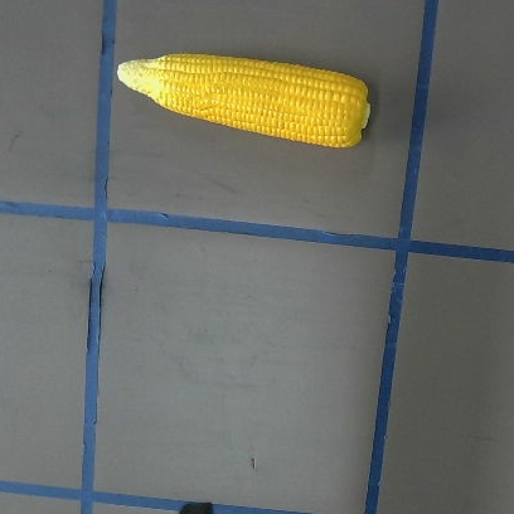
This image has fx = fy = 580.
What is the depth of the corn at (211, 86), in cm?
42.1
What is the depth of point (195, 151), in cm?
45.6
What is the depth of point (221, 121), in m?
0.42
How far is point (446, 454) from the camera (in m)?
0.49
